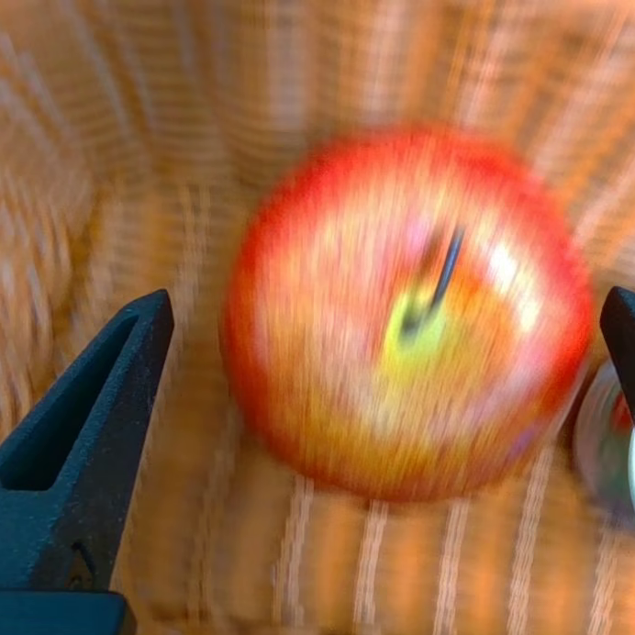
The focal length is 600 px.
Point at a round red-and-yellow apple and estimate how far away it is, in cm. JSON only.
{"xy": [407, 313], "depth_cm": 10.5}
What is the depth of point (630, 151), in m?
0.14
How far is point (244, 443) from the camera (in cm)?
17.1
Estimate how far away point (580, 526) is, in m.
0.18
